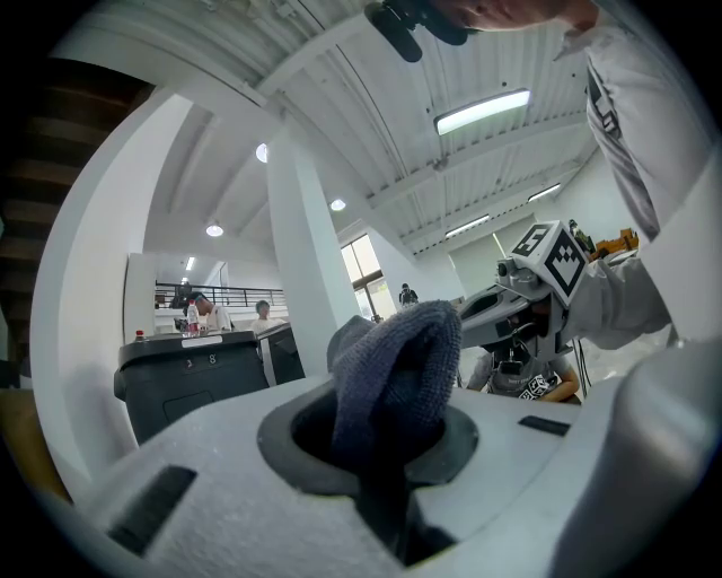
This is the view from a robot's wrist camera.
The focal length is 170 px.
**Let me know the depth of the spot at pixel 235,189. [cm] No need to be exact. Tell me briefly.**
It's about 222 cm away.

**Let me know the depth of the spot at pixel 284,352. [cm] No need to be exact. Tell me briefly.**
It's about 83 cm away.

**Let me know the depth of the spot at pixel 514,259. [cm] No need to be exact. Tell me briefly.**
It's about 16 cm away.

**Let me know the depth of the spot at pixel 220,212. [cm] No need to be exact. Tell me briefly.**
It's about 257 cm away.

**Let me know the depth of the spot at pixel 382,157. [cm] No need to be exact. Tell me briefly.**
It's about 165 cm away.

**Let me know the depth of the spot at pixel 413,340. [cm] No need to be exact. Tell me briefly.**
It's about 7 cm away.

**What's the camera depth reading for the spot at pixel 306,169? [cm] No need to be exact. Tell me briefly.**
About 82 cm.

